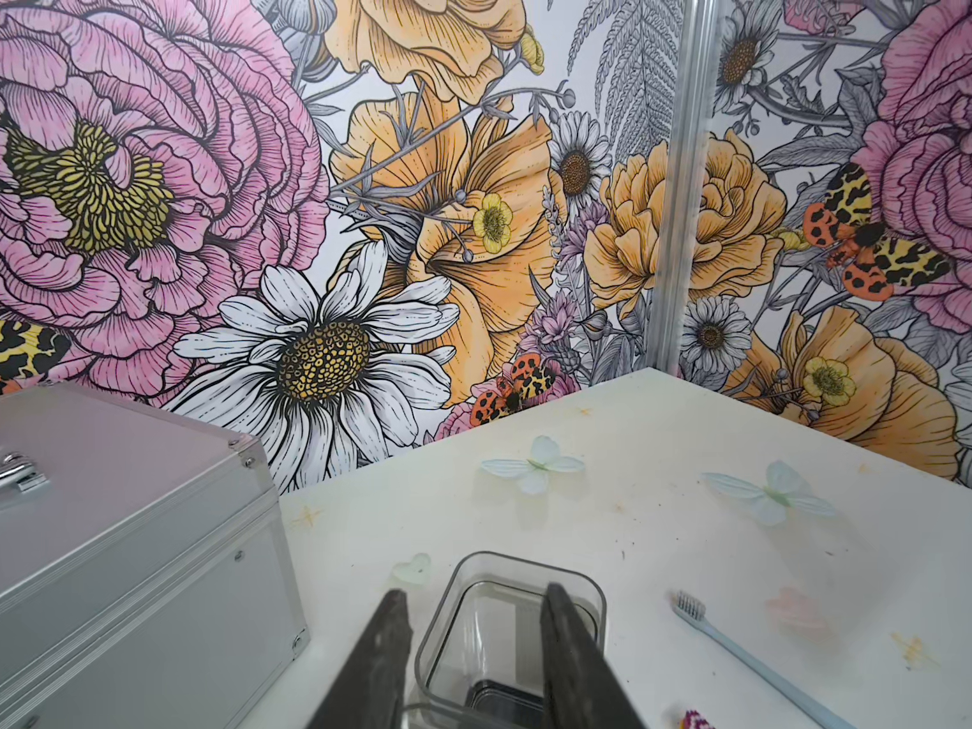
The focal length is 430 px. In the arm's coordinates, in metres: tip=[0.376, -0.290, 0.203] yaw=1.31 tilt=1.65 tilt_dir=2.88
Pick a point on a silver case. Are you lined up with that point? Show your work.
Silver case: at (93, 615)
Going straight down, the gripper lands: below the picture
Gap right in the picture ≈ -0.170 m
Gap up in the picture ≈ 0.066 m
Picture right, in the arm's axes = (cos(yaw), sin(yaw)) = (cos(1.31), sin(1.31)) = (0.258, 0.966)
Picture up, in the arm's axes = (-sin(yaw), cos(yaw)) = (-0.966, 0.258)
Move = gap right × picture right + gap up × picture up = -0.170 × (0.258, 0.966) + 0.066 × (-0.966, 0.258) = (-0.108, -0.147) m
Target = tip + move = (0.376, -0.290) + (-0.108, -0.147) = (0.268, -0.437) m
Length of the move = √((-0.108)² + (-0.147)²) = 0.182 m
Lined up (within 0.02 m)? 0.182 ≥ 0.02, so no
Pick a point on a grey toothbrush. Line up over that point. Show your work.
Grey toothbrush: at (689, 608)
Going straight down, the gripper lands: below the picture
Gap right in the picture ≈ 0.151 m
Gap up in the picture ≈ 0.163 m
Picture right, in the arm's axes = (cos(yaw), sin(yaw)) = (cos(1.31), sin(1.31)) = (0.258, 0.966)
Picture up, in the arm's axes = (-sin(yaw), cos(yaw)) = (-0.966, 0.258)
Move = gap right × picture right + gap up × picture up = 0.151 × (0.258, 0.966) + 0.163 × (-0.966, 0.258) = (-0.119, 0.188) m
Target = tip + move = (0.376, -0.290) + (-0.119, 0.188) = (0.257, -0.102) m
Length of the move = √((-0.119)² + 0.188²) = 0.222 m
Already lined up (within 0.02 m)? 0.222 ≥ 0.02, so no
